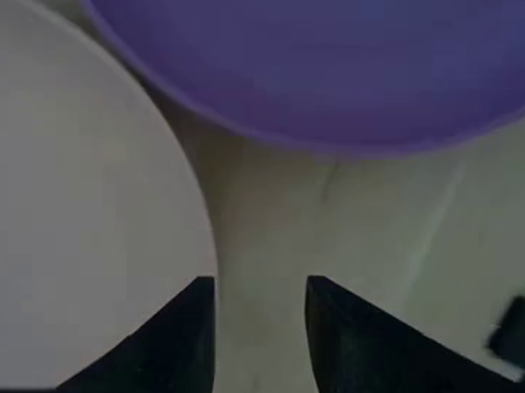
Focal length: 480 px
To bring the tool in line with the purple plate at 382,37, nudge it right.
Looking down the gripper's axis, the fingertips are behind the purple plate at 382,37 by eight centimetres.
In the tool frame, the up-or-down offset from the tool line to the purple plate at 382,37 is six centimetres up.
